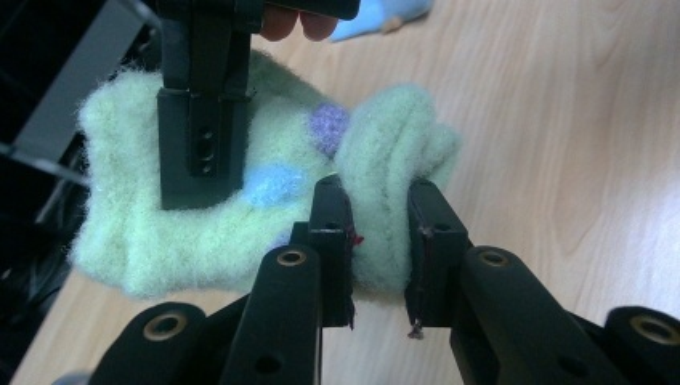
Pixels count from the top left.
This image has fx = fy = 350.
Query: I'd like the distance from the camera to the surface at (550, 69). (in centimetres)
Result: Close to 23.9 cm.
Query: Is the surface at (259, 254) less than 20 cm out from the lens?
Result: yes
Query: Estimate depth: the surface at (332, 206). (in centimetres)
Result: Its depth is about 8.3 cm.
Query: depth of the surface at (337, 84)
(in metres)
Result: That's 0.329 m.
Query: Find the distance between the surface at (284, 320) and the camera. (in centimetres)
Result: Looks like 5.3 cm.
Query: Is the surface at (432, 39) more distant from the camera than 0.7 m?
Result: no
